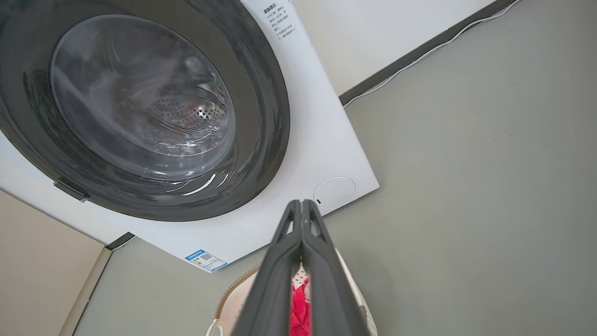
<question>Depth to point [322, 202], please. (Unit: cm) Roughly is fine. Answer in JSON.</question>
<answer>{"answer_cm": 56}</answer>
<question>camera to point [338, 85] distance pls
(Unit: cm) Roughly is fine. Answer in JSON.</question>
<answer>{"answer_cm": 83}</answer>
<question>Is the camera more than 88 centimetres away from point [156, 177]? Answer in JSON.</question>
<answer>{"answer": false}</answer>
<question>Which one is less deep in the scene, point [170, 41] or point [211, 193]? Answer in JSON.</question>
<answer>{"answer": "point [170, 41]"}</answer>
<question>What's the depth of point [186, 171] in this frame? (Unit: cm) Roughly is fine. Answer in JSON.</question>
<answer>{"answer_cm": 47}</answer>
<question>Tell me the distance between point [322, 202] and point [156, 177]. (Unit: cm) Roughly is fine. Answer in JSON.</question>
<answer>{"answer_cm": 37}</answer>
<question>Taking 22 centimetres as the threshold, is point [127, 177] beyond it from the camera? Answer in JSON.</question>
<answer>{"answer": true}</answer>
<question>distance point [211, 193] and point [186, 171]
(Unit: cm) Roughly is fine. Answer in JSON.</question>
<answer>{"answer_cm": 7}</answer>
